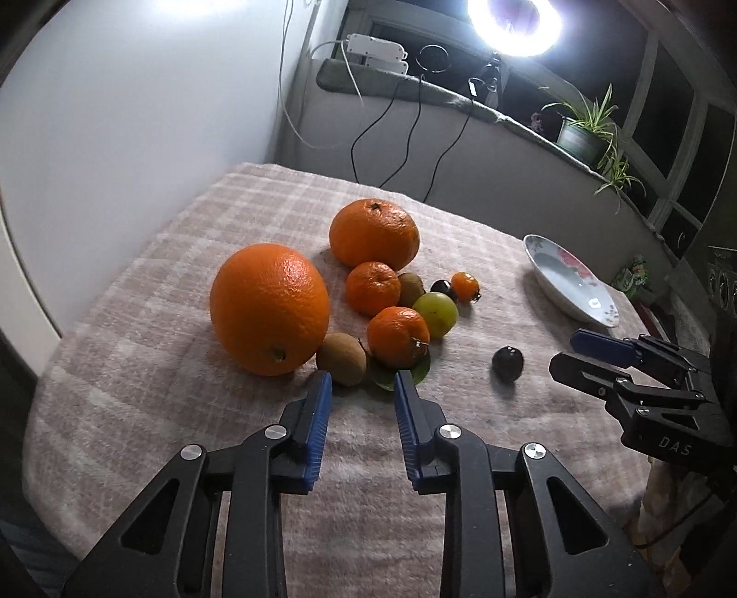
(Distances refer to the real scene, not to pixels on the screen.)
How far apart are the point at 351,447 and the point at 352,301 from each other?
0.319ft

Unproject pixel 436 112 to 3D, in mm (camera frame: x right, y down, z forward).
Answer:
(157, -415, 489)

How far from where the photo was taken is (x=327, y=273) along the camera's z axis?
21.9 cm

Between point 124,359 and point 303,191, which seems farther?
point 303,191

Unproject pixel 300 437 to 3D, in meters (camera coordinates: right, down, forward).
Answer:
(-0.019, 0.039, 0.076)

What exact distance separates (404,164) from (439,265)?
16.07 inches

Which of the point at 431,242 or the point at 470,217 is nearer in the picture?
the point at 431,242

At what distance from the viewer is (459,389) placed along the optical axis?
0.555 feet

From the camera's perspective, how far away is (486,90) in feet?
1.73

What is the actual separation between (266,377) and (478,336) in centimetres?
16.0

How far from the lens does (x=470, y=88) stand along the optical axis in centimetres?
47.2

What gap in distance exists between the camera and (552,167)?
53.8 cm

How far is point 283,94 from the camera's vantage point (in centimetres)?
43.9

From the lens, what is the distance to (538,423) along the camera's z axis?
161mm

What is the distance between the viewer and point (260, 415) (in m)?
0.13

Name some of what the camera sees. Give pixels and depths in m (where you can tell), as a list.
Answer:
- power strip (376,48)
- large mandarin (374,233): 0.200 m
- ring light (514,23)
- white curved wall (115,115)
- green fruit (435,314): 0.185 m
- potted plant (582,134)

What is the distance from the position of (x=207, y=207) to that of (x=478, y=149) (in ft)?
1.90

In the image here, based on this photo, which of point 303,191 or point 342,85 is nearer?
point 303,191
